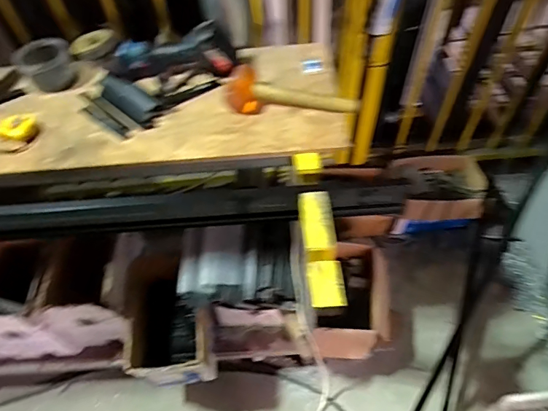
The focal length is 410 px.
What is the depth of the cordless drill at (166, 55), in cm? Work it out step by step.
Edge pixels: (114, 55), (235, 49)
Actual span ~ 28.5 cm
Apparent span = sqrt((235 - 114)**2 + (55 - 49)**2) = 121 px
Distance from the camera = focal length * actual span / apparent span = 410 * 28.5 / 121 = 96.6 cm
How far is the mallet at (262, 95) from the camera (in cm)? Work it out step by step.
Edge pixels: (233, 71), (355, 112)
Actual span ~ 28.1 cm
Apparent span = sqrt((355 - 233)**2 + (112 - 71)**2) = 129 px
Distance from the camera = focal length * actual span / apparent span = 410 * 28.1 / 129 = 89.3 cm
